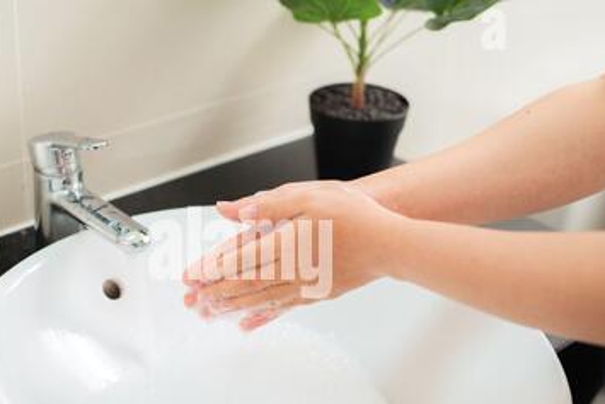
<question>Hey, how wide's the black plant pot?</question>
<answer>9.8cm wide.</answer>
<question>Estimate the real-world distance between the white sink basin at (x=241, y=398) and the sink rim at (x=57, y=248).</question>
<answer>Roughly 18.2cm in a straight line.</answer>
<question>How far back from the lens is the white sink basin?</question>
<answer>104.3cm from the camera.</answer>
